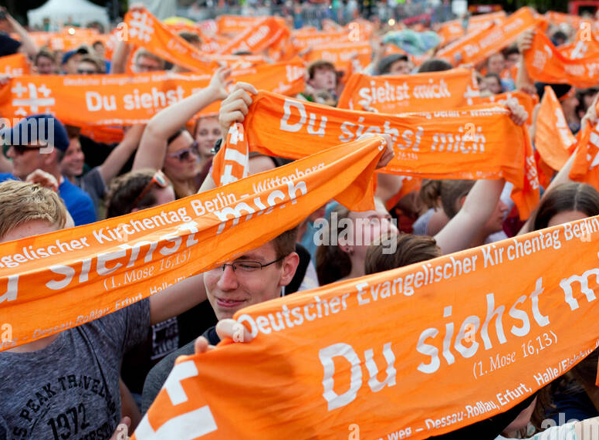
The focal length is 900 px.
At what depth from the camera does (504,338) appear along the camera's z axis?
2532mm

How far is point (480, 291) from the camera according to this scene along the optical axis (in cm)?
251

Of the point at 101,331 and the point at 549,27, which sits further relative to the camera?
the point at 549,27

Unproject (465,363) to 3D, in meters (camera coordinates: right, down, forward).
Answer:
(0.45, 0.39, 2.42)

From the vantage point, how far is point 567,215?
4.07 metres

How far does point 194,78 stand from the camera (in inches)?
307

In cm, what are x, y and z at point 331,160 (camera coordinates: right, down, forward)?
(13, -23, 353)

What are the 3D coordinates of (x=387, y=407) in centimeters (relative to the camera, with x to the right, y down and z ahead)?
(22, 47, 224)

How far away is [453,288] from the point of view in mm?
2450

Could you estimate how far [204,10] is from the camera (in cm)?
3643

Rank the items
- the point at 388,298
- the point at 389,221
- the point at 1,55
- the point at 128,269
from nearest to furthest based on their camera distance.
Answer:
the point at 388,298 < the point at 128,269 < the point at 389,221 < the point at 1,55

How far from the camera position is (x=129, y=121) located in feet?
25.2

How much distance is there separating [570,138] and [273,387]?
485 cm

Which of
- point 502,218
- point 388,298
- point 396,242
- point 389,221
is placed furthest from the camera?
point 502,218

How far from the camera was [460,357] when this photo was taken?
2414mm

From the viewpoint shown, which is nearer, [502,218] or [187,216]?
[187,216]

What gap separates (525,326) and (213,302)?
1229 millimetres

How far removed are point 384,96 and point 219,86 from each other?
2326 millimetres

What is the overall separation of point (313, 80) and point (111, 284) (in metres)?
7.85

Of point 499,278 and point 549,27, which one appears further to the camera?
point 549,27

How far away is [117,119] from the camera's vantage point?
25.3ft

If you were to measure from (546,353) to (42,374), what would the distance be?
5.10 feet

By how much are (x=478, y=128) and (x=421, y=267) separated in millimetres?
2646
